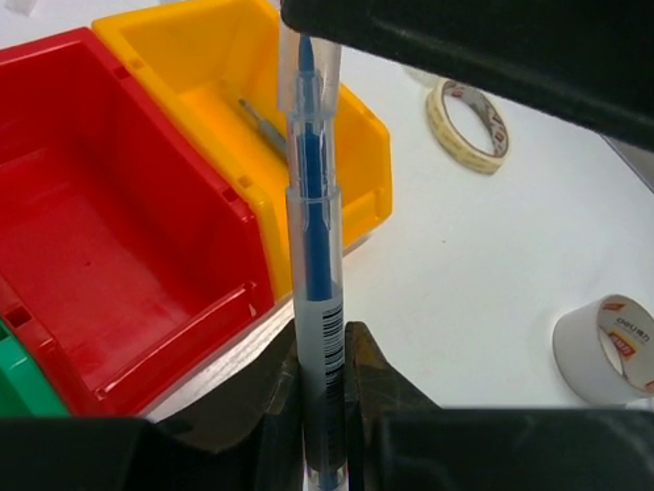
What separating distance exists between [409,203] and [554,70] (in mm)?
361

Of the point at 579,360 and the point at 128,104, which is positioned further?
the point at 579,360

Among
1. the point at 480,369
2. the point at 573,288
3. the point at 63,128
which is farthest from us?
the point at 573,288

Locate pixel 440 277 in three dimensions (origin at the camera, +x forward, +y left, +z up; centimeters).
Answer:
(40.4, -9.0, -2.5)

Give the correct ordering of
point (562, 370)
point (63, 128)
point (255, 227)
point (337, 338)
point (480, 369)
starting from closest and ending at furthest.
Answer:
1. point (337, 338)
2. point (255, 227)
3. point (63, 128)
4. point (480, 369)
5. point (562, 370)

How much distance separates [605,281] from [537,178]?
4.76 inches

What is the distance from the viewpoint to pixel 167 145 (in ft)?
0.91

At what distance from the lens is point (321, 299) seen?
10.0 cm

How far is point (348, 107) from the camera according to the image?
34.4 cm

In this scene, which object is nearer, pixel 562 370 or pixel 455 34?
pixel 455 34

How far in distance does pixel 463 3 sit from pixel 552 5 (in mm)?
11

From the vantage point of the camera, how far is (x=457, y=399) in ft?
1.18

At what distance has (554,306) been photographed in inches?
17.33

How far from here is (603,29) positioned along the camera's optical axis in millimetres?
67

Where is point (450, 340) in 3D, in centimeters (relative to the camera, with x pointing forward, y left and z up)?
(38.0, -9.3, -7.1)

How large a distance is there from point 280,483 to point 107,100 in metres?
0.27

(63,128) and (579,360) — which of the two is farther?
(579,360)

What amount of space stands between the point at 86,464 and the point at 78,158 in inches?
13.19

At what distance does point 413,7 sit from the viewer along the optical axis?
69 millimetres

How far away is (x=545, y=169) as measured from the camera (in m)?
0.53

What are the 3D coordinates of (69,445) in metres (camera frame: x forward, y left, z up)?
(0.034, 0.017, -0.013)

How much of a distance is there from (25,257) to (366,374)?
260 millimetres

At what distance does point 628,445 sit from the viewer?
32 millimetres
